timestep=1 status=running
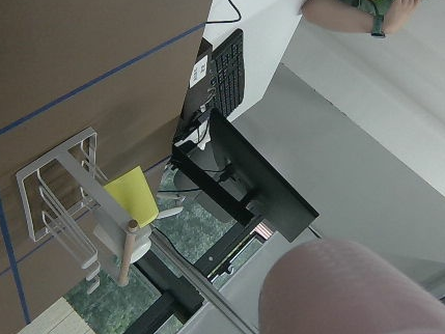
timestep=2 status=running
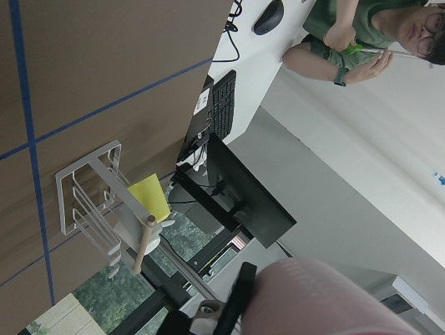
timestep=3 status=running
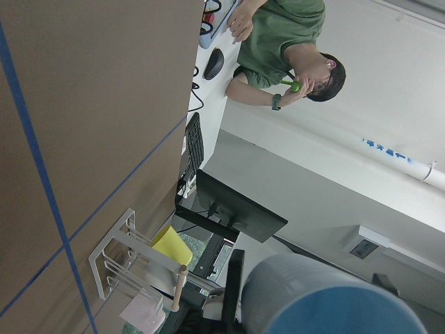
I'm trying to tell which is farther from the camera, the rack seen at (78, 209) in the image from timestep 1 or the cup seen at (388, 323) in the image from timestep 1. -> The rack
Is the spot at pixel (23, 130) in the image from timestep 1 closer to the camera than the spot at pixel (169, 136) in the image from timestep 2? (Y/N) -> Y
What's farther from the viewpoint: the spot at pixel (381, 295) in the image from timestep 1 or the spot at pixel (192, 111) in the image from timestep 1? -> The spot at pixel (192, 111) in the image from timestep 1
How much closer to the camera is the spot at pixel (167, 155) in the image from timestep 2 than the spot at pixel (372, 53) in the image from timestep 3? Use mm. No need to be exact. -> 1333 mm
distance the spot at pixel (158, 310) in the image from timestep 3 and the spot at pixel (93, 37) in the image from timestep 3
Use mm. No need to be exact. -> Approximately 535 mm
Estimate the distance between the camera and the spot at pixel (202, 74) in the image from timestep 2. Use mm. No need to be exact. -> Approximately 810 mm
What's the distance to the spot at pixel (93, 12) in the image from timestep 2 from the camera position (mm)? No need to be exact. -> Approximately 465 mm
